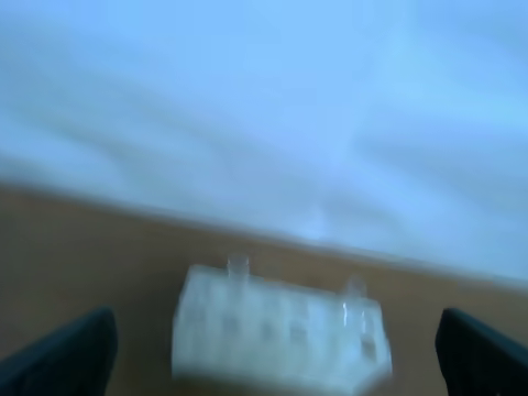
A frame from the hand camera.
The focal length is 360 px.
In the pointing direction, the distance still to close between the jaws and the white plastic test-tube rack @ x=281, y=343 is 143 millimetres.
